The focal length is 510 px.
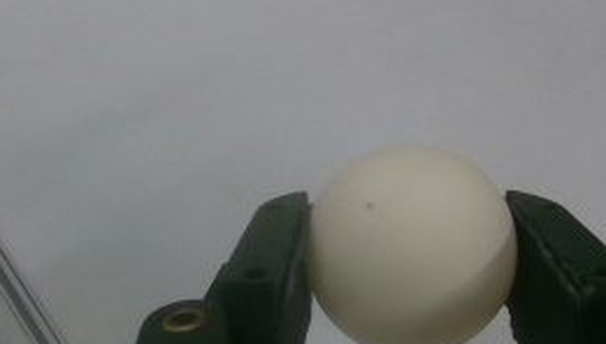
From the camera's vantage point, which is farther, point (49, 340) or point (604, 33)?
point (604, 33)

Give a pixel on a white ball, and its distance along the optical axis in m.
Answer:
(412, 247), 0.068 m

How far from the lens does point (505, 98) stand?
28.7cm

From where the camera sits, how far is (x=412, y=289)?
0.070 m

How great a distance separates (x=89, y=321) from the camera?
0.191 m

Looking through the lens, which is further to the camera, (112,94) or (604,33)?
(604,33)

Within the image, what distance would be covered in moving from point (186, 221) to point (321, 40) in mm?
134

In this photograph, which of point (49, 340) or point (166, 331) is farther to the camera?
point (49, 340)

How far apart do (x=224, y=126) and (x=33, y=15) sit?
0.371ft

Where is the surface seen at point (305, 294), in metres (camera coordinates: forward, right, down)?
(0.091, 0.001, 0.022)

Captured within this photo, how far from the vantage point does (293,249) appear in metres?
0.084

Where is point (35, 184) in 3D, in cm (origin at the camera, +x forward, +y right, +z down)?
(21.9, -10.9, 0.6)

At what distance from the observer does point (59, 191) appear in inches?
8.60

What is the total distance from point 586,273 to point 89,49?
258 millimetres

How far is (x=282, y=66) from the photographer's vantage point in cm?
27.6

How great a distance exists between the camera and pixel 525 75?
0.301 m

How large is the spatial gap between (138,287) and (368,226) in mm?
153

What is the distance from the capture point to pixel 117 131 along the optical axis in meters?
0.239
